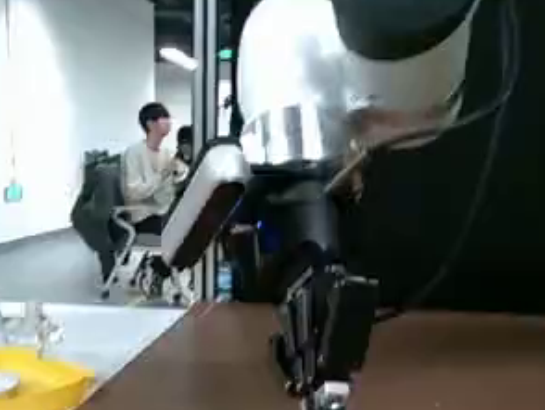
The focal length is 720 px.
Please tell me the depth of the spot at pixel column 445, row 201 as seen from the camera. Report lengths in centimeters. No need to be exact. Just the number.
136
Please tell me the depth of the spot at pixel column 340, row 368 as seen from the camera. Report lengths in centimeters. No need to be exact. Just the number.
46
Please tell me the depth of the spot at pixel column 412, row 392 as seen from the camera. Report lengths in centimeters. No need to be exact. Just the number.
91
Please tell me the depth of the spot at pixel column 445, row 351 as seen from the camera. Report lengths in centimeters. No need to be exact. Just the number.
110
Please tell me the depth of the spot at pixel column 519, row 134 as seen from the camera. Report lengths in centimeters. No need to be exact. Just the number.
133
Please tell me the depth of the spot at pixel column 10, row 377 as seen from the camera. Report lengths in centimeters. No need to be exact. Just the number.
88
